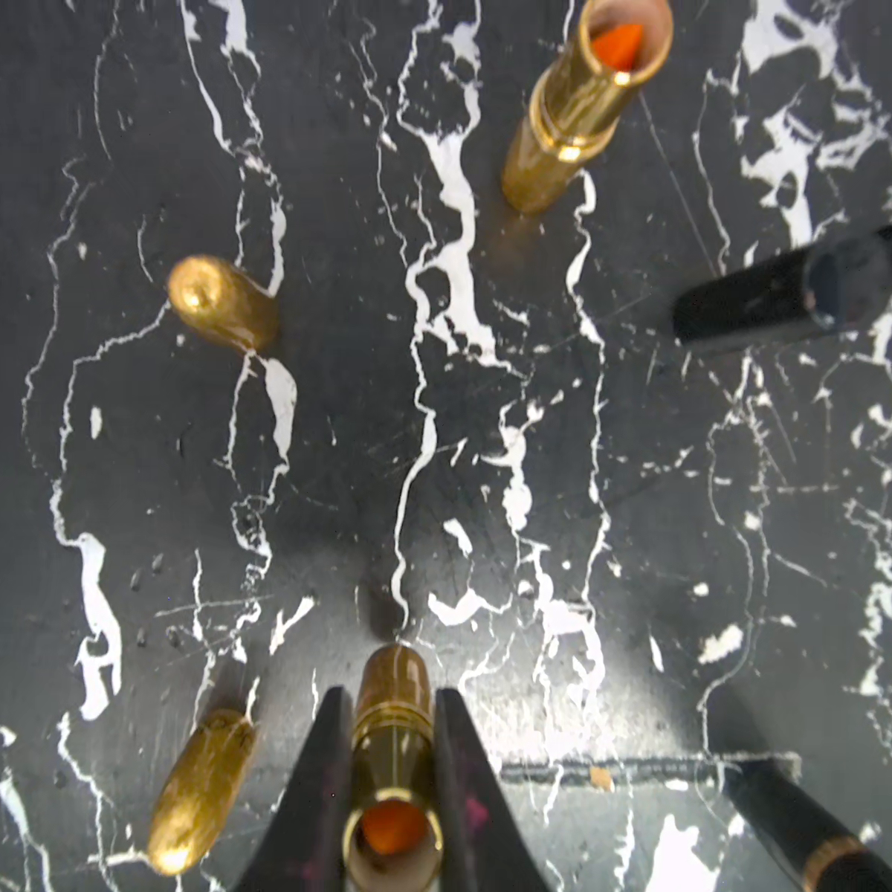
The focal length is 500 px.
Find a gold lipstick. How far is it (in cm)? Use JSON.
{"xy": [583, 91], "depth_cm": 9.3}
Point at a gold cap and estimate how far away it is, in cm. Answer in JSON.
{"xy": [207, 775], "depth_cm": 12.8}
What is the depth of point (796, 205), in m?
0.14
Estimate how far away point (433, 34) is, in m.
0.14
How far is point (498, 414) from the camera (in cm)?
14.6
